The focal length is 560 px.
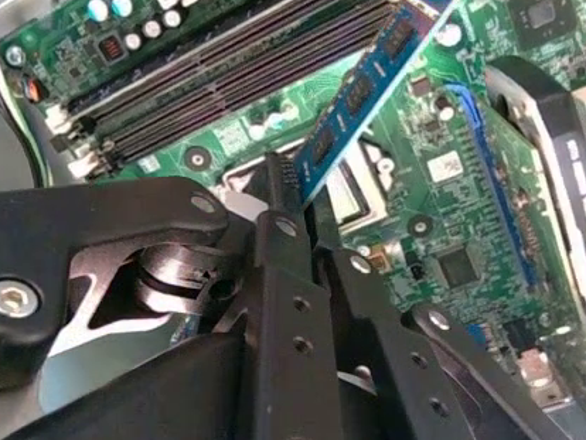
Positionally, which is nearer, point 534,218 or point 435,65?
point 534,218

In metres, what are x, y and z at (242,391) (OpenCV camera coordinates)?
(-0.007, 0.024, 0.078)

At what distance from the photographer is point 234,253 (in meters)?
0.116

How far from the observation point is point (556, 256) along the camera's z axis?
19.5cm

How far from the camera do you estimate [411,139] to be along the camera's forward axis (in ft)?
0.800

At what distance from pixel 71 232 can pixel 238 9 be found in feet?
0.498

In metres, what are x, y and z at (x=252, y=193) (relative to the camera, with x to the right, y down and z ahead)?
(-0.011, -0.007, 0.156)

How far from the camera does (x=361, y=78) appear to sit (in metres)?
0.155

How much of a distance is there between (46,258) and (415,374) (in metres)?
0.061

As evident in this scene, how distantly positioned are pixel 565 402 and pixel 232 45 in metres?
0.217

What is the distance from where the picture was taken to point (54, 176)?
0.259 m

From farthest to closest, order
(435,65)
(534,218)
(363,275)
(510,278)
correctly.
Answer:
(510,278), (435,65), (534,218), (363,275)

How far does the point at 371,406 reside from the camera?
90 millimetres

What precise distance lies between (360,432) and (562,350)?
21.4 centimetres

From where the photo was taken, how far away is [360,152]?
240 millimetres

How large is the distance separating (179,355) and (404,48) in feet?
0.317

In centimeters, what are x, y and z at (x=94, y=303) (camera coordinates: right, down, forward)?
(-3.6, 1.5, 9.8)

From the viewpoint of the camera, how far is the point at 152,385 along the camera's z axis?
2.88 inches

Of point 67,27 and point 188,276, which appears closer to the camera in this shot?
point 188,276

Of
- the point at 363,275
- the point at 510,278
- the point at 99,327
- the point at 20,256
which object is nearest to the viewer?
the point at 20,256

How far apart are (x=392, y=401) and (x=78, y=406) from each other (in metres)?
0.047

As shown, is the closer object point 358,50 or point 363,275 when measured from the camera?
point 363,275

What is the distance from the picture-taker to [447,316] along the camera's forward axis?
0.127 meters
